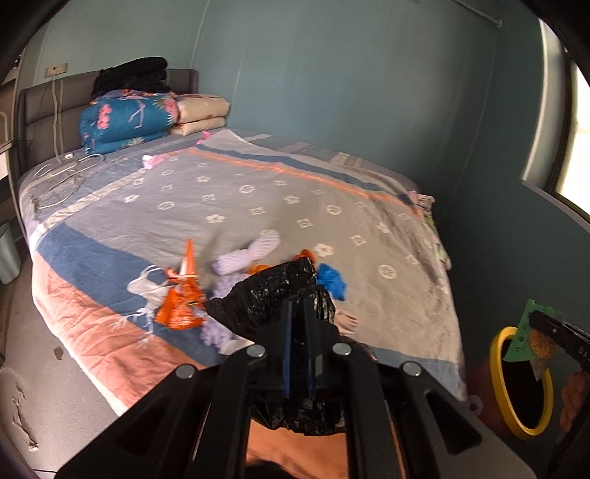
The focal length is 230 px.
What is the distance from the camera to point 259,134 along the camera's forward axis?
5.719ft

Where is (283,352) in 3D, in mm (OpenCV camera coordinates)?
(-4, 37, 78)

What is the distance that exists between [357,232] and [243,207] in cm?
32.4

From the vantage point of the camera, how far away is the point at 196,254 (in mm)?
433

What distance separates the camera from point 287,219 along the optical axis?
60.7 cm

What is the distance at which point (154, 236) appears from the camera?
1.432 ft

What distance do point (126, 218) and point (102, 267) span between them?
20.1cm

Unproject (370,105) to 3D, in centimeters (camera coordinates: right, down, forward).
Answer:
(56.6, -109.2, 139.0)

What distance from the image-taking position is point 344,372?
0.069m

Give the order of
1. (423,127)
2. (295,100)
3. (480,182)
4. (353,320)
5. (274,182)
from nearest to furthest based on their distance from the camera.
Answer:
(353,320) < (274,182) < (480,182) < (423,127) < (295,100)

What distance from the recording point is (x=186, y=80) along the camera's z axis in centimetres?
161.7

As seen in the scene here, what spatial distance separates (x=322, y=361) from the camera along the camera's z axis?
73mm

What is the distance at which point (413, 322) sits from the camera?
38.3 cm

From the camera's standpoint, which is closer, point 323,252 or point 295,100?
point 323,252

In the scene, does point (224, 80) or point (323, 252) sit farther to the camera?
point (224, 80)

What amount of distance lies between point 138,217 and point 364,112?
1641 millimetres
